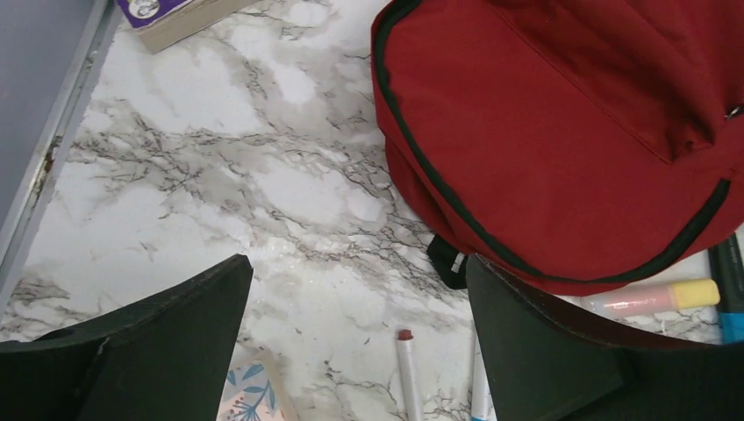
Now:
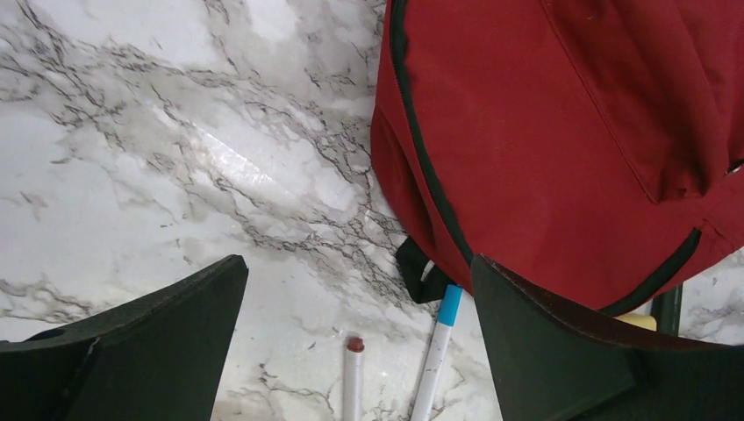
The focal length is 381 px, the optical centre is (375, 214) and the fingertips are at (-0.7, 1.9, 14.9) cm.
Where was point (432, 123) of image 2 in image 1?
[421, 128]
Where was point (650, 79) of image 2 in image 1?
[617, 54]
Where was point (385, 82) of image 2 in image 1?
[379, 108]
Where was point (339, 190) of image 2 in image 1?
[369, 205]
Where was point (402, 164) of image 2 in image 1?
[407, 168]
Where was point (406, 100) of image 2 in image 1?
[397, 116]
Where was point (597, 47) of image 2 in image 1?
[562, 42]
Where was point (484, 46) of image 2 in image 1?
[458, 65]
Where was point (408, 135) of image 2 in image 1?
[404, 142]
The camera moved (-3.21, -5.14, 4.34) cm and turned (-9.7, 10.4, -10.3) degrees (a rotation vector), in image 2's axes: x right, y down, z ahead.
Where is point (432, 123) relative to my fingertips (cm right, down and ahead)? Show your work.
In image 1: (421, 128)
Lens distortion: small
Without the rotation = (421, 128) rotated by (9.7, -10.4, 10.3) degrees = (374, 62)
Parallax in y = 62 − 123 = -61 px
Pixels from centre = 62 − 214 = -152 px
Depth = (focal length × move down − pixels from centre × move ahead) ÷ parallax = (381 × (-5.14) − (-152) × 4.34) ÷ (-61) = (-1958.34 − (-659.68)) ÷ (-61) = -1298.66 ÷ (-61) = 21.3 cm
Right of the camera = (x − centre x) × depth ÷ focal length = (432 − 375) × 21.3 ÷ 381 = 3.2 cm
Down from the camera = (y − centre y) × depth ÷ focal length = (123 − 214) × 21.3 ÷ 381 = -5.1 cm
Offset = (right, down, depth) − fingertips = (3.2, -5.1, 21.3) − (-0.7, 1.9, 14.9) = (3.9, -7.0, 6.4) cm
If I closed now, would that point be between the fingertips? no
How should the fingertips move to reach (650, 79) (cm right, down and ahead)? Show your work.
In image 1: (617, 54)
Lens distortion: small
Without the rotation = (617, 54) rotated by (9.7, -10.4, 10.3) degrees = (572, 34)
Parallax in x = 572 − 650 = -78 px
Pixels from centre = 572 − 375 = 197 px
Depth = (focal length × move right − pixels from centre × move ahead) ÷ parallax = (381 × (-3.21) − 197 × 4.34) ÷ (-78) = (-1223.01 − 854.98) ÷ (-78) = -2077.99 ÷ (-78) = 26.6 cm
Right of the camera ≈ 19.5 cm
Down from the camera ≈ -9.6 cm
Offset = (right, down, depth) − fingertips = (19.5, -9.6, 26.6) − (-0.7, 1.9, 14.9) = (20.2, -11.5, 11.7) cm
If I closed now, would that point be between the fingertips? no
